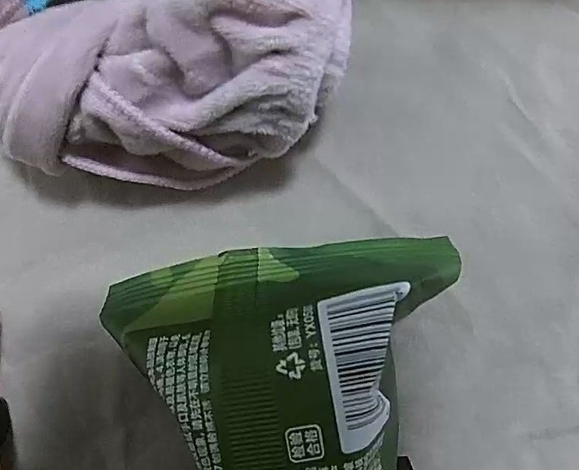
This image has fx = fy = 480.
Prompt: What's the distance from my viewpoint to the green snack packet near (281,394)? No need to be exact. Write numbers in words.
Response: Eight centimetres.

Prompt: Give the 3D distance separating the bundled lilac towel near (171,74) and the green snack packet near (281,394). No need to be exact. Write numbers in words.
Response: Ten centimetres.

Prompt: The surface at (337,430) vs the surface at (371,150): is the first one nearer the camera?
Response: Yes.

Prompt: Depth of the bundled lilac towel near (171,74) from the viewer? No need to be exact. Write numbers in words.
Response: Thirteen centimetres.

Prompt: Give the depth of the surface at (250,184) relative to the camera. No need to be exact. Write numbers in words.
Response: Thirteen centimetres.

